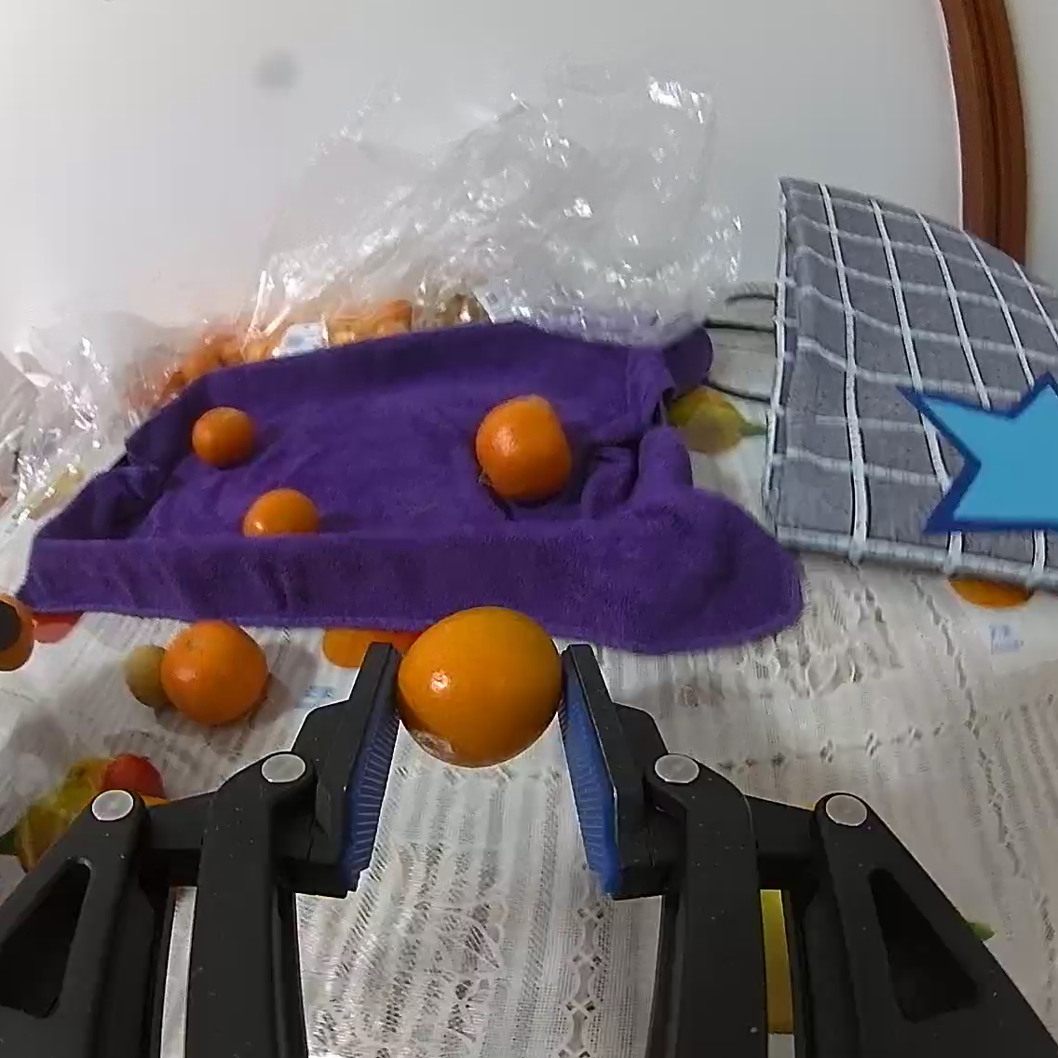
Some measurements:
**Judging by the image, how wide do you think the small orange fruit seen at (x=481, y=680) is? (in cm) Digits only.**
3.2

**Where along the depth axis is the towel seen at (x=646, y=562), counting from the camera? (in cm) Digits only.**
17.0

